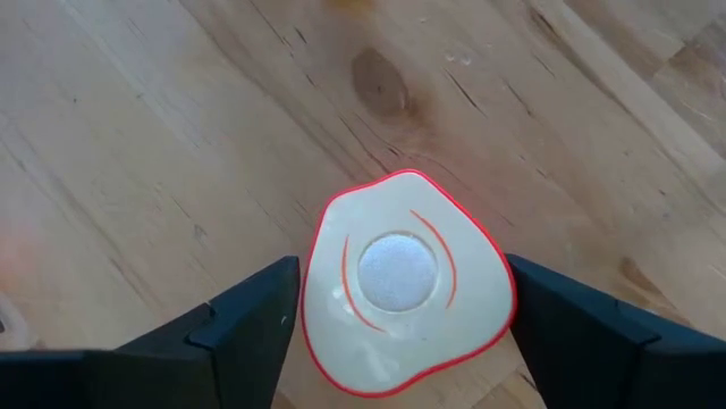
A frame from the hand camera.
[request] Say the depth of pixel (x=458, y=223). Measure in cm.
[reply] roughly 9.7 cm
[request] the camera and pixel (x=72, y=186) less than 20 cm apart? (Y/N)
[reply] Y
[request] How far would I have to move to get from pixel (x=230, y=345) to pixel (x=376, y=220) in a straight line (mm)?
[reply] roughly 49 mm
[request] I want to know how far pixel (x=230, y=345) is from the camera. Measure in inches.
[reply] roughly 2.5 in
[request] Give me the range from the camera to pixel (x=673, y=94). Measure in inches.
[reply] roughly 4.7 in
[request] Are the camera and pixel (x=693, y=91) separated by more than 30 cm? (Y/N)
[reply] N
